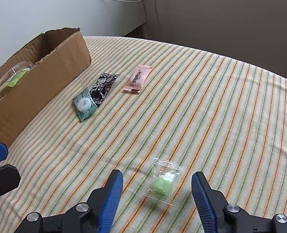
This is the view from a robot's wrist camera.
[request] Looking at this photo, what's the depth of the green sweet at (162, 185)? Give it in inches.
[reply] 5.0 in
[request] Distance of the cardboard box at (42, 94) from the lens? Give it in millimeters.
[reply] 210 mm
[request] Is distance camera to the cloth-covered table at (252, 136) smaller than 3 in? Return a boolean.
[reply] False
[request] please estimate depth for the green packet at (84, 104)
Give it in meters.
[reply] 0.197 m
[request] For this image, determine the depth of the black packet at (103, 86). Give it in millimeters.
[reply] 203 mm
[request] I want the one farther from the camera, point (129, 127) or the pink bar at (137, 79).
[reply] The pink bar at (137, 79)
